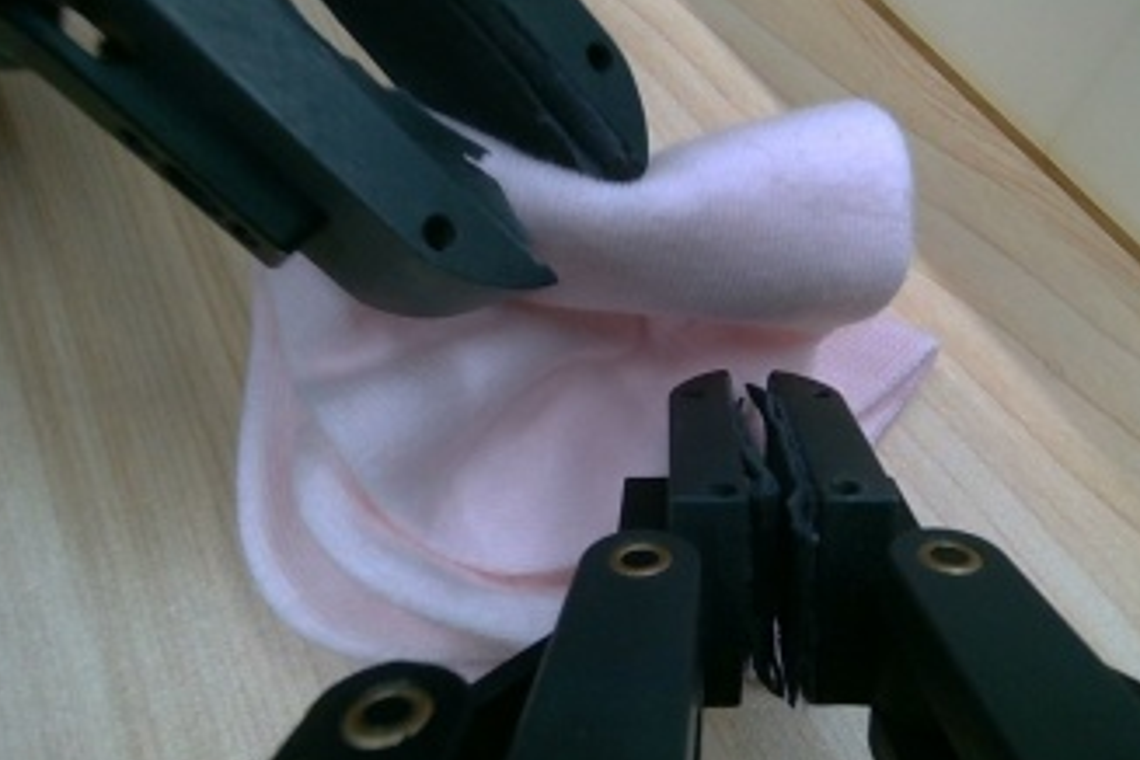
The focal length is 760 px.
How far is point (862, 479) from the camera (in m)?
0.07
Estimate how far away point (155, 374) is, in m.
0.12
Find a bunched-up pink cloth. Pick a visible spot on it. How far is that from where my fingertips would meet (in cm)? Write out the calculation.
Where the fingertips would meet: pixel (742, 427), depth ≈ 11.2 cm
Bunched-up pink cloth: pixel (451, 437), depth ≈ 9.9 cm
Forward = object depth - fingertip depth = 9.9 - 11.2 = -1.3 cm
Right of the fingertips ≈ -3.9 cm
Down from the fingertips ≈ 0.1 cm
Distance = √(forward² + right² + down²) = √((-1.3)² + (-3.9)² + 0.1²) = 4.1 cm
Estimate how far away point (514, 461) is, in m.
0.10
